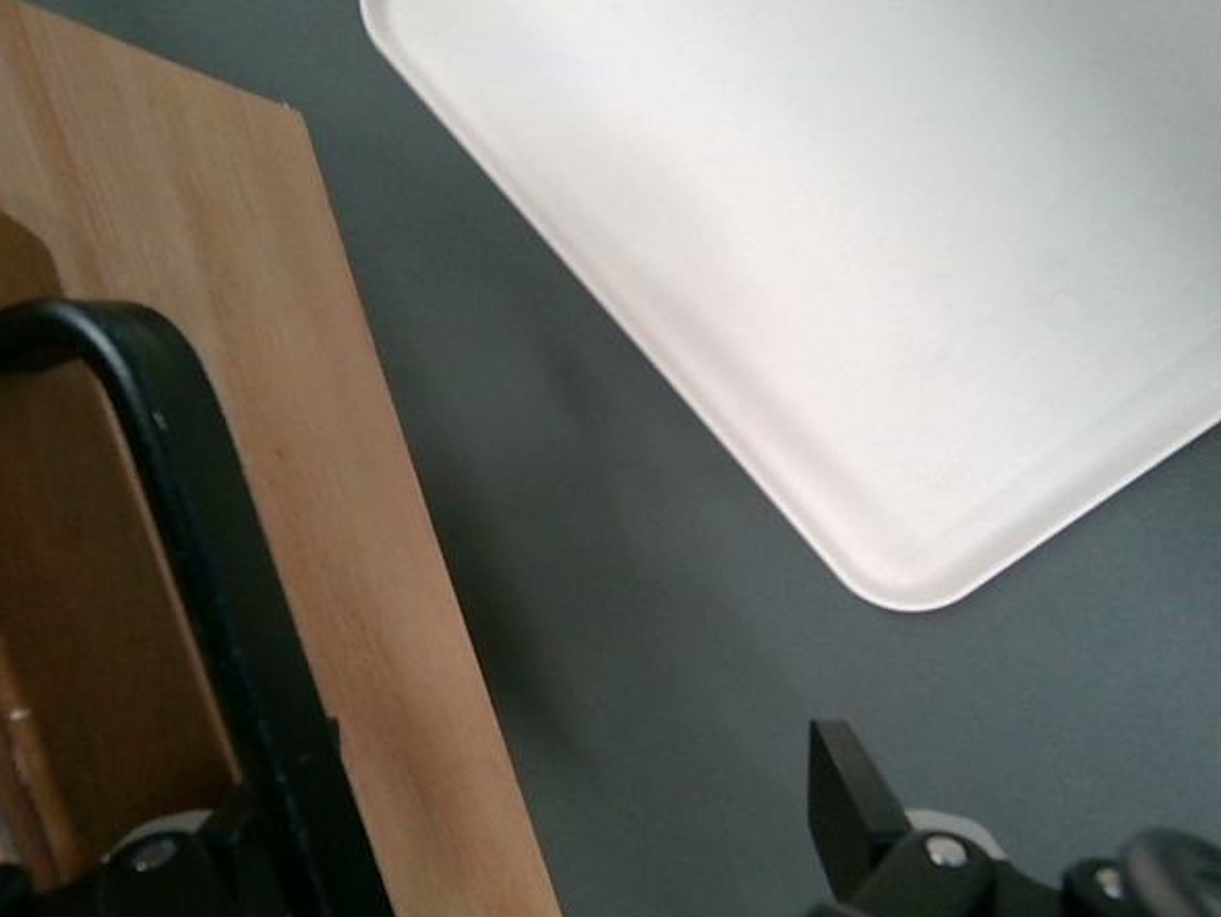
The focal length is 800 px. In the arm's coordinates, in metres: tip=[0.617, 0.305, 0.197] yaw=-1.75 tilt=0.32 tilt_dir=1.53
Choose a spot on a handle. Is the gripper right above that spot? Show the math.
Handle: pixel (174, 481)
Spot straight below the gripper: (745, 498)
Error right in the picture ≈ -0.029 m
Error up in the picture ≈ 0.060 m
Picture right, in the arm's axes = (cos(yaw), sin(yaw)) = (cos(-1.75), sin(-1.75)) = (-0.178, -0.984)
Picture up, in the arm's axes = (-sin(yaw), cos(yaw)) = (0.984, -0.178)
Move = error right × picture right + error up × picture up = -0.029 × (-0.178, -0.984) + 0.060 × (0.984, -0.178) = (0.064, 0.018) m
Goal = tip + move = (0.617, 0.305) + (0.064, 0.018) = (0.681, 0.323) m
Length of the move = √(0.064² + 0.018²) = 0.066 m
Lined up (within 0.02 m)? 0.066 ≥ 0.02, so no
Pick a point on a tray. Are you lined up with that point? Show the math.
Tray: pixel (876, 232)
Spot straight below the gripper: (745, 498)
Error right in the picture ≈ 0.052 m
Error up in the picture ≈ 0.112 m
Picture right, in the arm's axes = (cos(yaw), sin(yaw)) = (cos(-1.75), sin(-1.75)) = (-0.178, -0.984)
Picture up, in the arm's axes = (-sin(yaw), cos(yaw)) = (0.984, -0.178)
Move = error right × picture right + error up × picture up = 0.052 × (-0.178, -0.984) + 0.112 × (0.984, -0.178) = (0.101, -0.071) m
Goal = tip + move = (0.617, 0.305) + (0.101, -0.071) = (0.718, 0.234) m
Length of the move = √(0.101² + (-0.071)²) = 0.123 m
Lined up (within 0.02 m)? 0.123 ≥ 0.02, so no
